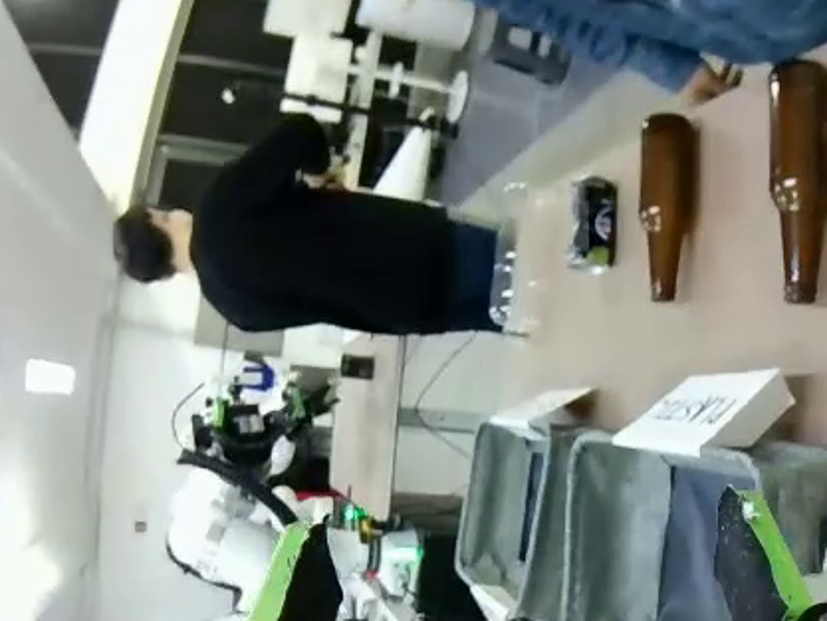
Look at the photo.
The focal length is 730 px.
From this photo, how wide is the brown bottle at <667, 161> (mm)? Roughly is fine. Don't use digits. fifty millimetres
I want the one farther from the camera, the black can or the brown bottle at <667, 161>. the black can
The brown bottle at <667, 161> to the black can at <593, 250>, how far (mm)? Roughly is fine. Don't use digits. one hundred eighty-one millimetres
